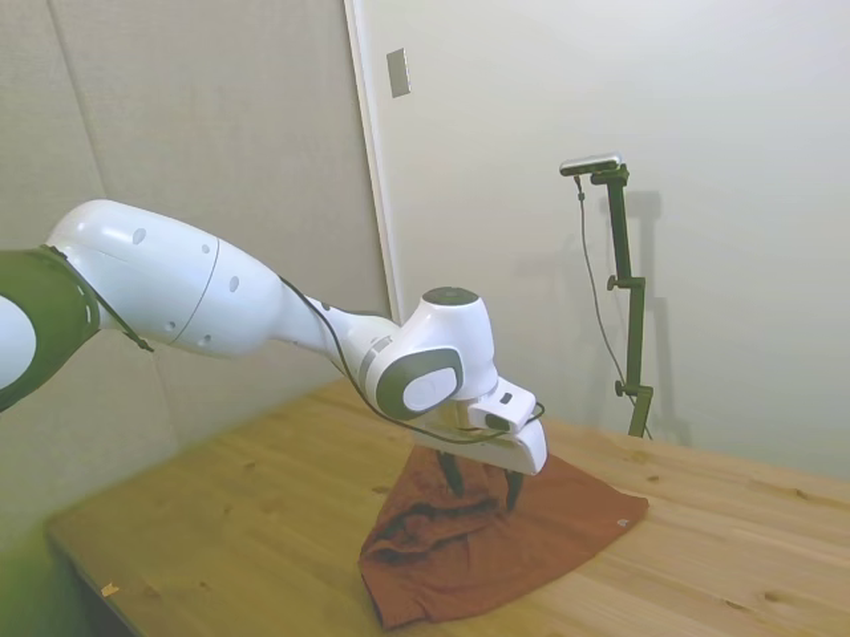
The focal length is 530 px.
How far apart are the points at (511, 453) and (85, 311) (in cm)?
50.8
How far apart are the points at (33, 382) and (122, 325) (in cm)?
9.6
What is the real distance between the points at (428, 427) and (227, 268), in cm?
40.1
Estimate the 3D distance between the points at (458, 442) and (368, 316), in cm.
21.8
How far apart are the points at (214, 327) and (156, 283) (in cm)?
5.9
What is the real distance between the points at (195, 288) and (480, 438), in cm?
42.4
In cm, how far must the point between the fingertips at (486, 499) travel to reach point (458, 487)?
4.5
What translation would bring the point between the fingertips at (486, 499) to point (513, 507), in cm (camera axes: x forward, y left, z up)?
-4.0, -3.3, 0.2
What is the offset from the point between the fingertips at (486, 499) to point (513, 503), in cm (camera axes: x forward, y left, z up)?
-4.5, -3.2, 1.0
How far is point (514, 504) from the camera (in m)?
0.756
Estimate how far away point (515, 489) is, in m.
0.738
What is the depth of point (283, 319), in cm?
59.5
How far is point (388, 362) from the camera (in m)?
0.592
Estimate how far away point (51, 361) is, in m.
0.357
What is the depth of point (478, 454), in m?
0.727
